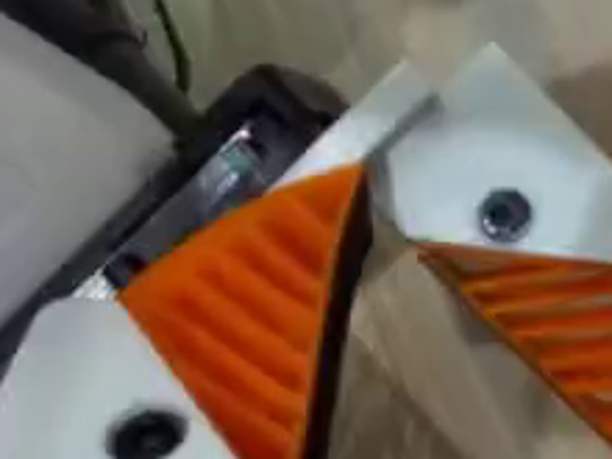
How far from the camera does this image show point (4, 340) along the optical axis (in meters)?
0.206

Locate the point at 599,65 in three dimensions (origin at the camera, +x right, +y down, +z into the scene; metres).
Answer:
(0.103, -0.058, 0.347)

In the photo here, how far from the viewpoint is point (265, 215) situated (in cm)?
16.3

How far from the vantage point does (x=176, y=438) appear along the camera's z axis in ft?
0.411

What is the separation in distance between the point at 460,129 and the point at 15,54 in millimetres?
79

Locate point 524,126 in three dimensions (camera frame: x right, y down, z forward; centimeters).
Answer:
(4.2, -2.0, 19.5)

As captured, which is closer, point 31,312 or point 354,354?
point 31,312

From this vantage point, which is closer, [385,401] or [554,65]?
[554,65]

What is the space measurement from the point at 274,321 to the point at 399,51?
24.8cm

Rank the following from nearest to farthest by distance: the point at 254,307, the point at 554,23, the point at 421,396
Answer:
the point at 254,307, the point at 554,23, the point at 421,396

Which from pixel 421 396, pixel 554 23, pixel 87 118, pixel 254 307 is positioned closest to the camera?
pixel 254 307

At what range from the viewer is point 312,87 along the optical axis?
0.722 feet

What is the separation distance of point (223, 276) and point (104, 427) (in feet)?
0.104

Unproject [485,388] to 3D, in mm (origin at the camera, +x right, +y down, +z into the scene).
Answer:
(67, 59, 379)

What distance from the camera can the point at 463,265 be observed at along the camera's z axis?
208 millimetres

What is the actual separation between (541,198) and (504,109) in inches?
0.75

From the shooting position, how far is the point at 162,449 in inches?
4.91

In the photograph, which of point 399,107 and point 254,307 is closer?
point 254,307

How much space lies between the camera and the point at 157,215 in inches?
7.71

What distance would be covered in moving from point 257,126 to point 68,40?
4.6 centimetres

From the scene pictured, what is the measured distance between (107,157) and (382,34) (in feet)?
0.656

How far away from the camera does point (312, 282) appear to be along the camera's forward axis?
0.146 metres

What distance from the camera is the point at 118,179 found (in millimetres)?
197
